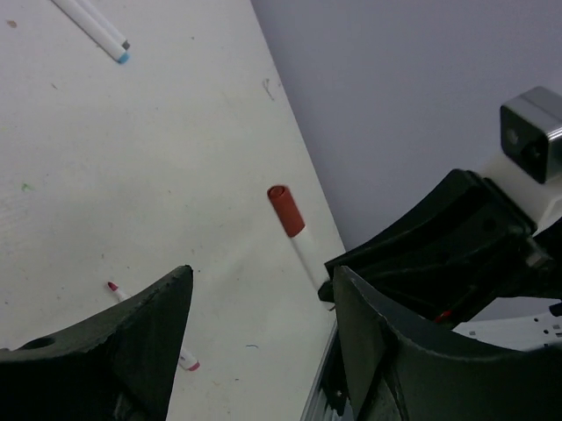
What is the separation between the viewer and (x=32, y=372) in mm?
50

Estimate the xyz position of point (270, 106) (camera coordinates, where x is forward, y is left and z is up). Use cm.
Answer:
(63.4, 2.9, 19.8)

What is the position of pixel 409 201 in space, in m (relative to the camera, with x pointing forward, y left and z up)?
(0.767, -0.276, 0.027)

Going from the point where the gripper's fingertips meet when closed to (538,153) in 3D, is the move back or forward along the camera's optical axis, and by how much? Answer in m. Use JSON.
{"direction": "forward", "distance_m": 0.040}

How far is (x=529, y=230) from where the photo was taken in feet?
0.65

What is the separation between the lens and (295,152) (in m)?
0.69

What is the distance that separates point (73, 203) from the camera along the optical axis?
0.826 feet

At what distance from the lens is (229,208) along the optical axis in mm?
431

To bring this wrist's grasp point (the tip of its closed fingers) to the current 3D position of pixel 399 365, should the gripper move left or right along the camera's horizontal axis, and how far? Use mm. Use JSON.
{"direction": "right", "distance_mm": 32}

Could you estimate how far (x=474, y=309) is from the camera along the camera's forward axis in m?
0.23

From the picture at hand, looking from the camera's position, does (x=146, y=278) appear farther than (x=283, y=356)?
No

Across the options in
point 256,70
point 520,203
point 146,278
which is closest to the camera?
point 520,203

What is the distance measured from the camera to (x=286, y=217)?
0.19 metres

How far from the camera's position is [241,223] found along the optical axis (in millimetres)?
445

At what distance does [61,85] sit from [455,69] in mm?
657

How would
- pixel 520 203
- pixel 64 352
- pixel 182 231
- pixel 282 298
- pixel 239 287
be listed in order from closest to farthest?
pixel 64 352
pixel 520 203
pixel 182 231
pixel 239 287
pixel 282 298

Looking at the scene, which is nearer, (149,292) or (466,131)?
(149,292)

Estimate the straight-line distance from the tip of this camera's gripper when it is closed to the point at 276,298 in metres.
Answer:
0.34

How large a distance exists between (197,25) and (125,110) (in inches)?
9.06

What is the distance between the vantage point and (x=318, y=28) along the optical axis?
708 mm

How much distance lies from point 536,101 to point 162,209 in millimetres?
301

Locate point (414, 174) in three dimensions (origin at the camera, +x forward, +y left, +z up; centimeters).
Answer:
(74.4, -27.8, 8.3)

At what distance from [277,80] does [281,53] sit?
0.288 feet

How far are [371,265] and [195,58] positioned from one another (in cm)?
37.2

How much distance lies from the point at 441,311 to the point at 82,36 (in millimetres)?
368

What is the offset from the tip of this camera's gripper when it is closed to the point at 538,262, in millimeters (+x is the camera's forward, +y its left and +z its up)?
(48, -154, -4)

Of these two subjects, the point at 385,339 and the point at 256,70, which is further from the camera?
the point at 256,70
